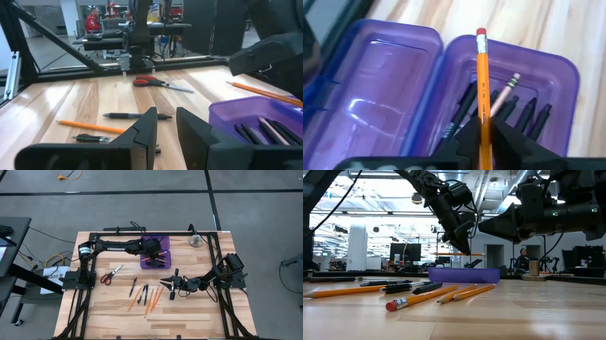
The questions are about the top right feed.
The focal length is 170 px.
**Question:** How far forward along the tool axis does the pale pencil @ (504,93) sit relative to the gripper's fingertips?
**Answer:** approx. 0.077 m

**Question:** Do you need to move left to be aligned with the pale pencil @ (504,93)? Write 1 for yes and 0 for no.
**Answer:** 0

